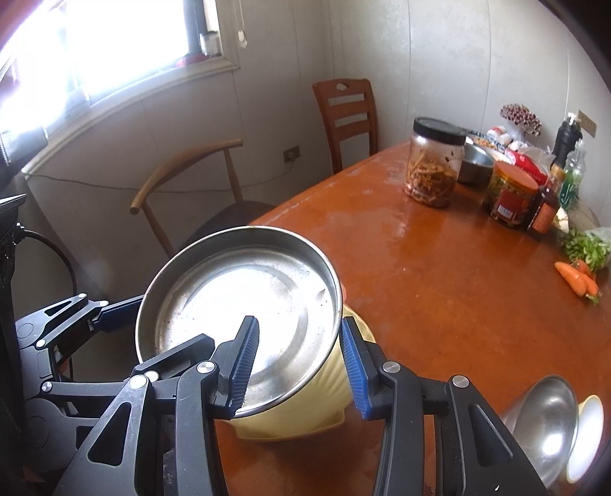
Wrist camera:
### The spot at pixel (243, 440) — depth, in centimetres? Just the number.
15.8

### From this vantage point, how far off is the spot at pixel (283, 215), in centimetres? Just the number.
36.3

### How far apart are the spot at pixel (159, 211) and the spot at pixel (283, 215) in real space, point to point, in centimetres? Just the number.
69.6

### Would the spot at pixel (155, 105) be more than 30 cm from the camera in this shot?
yes

